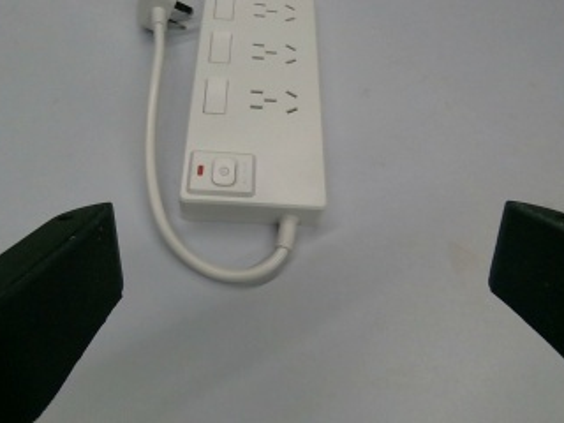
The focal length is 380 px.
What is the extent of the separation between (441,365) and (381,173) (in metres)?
0.13

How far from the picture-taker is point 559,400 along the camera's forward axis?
0.21 m

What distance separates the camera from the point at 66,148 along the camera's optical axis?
246mm

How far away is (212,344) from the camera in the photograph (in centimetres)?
20.5

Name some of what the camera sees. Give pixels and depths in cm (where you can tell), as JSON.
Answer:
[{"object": "cable", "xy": [194, 261]}, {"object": "power strip", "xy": [256, 113], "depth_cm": 24.4}]

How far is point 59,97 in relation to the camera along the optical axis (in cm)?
26.2

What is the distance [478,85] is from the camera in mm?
315

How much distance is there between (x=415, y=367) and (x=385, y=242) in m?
0.07

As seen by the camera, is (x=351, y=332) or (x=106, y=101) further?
(x=106, y=101)

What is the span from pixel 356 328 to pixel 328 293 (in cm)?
2.5

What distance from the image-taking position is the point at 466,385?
8.33 inches

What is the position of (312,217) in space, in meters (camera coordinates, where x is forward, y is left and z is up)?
(0.231, -0.019, -0.004)

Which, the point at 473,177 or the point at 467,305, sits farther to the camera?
the point at 473,177

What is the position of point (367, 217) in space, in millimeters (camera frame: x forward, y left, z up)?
(249, -56, -4)

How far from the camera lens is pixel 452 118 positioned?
0.29 meters

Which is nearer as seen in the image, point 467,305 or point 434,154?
point 467,305

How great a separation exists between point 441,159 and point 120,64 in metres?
0.24

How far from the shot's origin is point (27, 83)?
0.26 m
